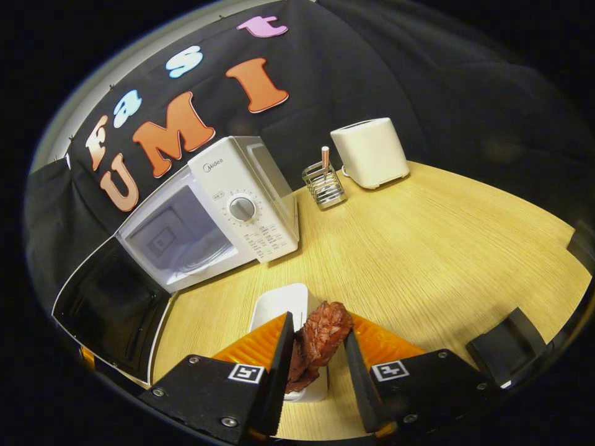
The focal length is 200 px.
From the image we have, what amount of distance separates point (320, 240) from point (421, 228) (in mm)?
178

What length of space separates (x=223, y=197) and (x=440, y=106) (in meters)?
0.767

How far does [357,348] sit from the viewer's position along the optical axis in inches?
3.33

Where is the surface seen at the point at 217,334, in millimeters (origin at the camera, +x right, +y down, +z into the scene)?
(-137, 205, 256)

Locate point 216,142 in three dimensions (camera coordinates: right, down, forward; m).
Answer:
(-0.120, -0.132, 0.249)

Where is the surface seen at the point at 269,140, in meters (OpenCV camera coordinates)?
(-0.105, -0.337, 0.657)

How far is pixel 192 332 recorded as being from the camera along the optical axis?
0.935 feet

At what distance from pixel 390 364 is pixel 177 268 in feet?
1.872

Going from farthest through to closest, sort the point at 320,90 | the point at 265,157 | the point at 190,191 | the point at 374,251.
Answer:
the point at 320,90, the point at 265,157, the point at 190,191, the point at 374,251

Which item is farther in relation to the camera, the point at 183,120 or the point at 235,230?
the point at 183,120

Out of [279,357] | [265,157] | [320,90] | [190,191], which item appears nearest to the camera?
[279,357]

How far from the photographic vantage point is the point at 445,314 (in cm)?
12.4

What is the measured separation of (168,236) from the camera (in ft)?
1.781

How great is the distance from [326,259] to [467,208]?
23.8cm

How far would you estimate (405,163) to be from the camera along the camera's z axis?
1.166ft

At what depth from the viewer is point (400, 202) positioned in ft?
1.047

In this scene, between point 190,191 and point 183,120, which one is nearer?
point 190,191

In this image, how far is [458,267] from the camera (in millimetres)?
154

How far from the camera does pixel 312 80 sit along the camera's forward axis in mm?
542

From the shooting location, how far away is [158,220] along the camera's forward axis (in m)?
0.492

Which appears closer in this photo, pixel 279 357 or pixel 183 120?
pixel 279 357

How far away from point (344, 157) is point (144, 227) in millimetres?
578

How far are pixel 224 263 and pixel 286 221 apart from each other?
18.0 cm
